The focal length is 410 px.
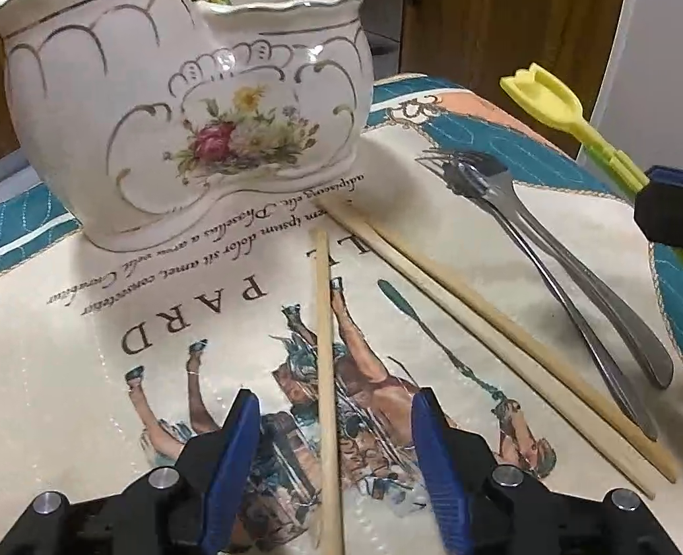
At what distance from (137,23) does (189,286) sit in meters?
0.107

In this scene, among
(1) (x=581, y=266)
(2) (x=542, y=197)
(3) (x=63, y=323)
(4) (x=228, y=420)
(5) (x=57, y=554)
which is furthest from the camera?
(2) (x=542, y=197)

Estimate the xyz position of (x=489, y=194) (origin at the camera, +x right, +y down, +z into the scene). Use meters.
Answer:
(0.074, -0.042, 0.192)

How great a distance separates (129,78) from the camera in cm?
11.6

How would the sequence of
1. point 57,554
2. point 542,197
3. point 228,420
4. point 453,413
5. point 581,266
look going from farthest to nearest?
point 542,197, point 581,266, point 453,413, point 228,420, point 57,554

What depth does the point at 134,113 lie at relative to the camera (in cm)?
12.4

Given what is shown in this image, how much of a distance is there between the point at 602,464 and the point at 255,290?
14.9cm

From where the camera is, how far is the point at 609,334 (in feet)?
0.476

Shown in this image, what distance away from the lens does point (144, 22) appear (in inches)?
4.33

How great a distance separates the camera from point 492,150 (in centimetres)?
23.9

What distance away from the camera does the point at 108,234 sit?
0.553 feet

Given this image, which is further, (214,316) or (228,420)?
(214,316)

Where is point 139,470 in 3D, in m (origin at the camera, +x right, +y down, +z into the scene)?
(-0.065, 0.062, 0.109)

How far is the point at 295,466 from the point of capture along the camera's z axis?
0.113 metres

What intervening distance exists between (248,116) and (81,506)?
0.498 ft

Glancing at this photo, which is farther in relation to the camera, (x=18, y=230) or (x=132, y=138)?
(x=18, y=230)

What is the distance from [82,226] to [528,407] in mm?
213

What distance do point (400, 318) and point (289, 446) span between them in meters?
0.064

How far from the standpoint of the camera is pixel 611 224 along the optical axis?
19.3cm

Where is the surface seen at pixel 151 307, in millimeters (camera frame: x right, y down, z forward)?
(-77, 12, 152)

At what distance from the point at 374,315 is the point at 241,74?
0.363ft

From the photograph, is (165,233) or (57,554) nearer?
(57,554)

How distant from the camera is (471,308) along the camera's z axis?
0.509 ft
